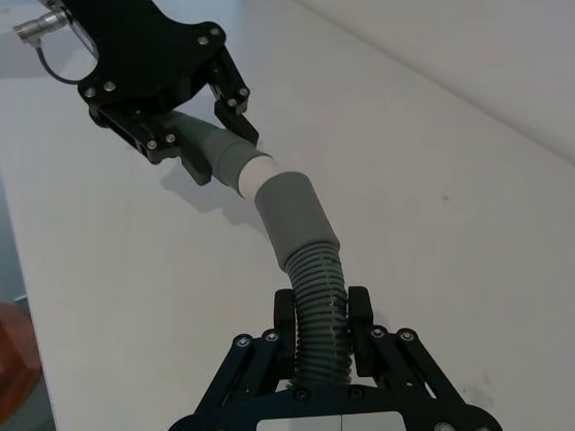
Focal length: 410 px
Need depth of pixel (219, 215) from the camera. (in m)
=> About 0.314m from the camera.
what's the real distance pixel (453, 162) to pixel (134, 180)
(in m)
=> About 0.287m.
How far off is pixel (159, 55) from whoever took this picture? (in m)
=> I'd say 0.211m.
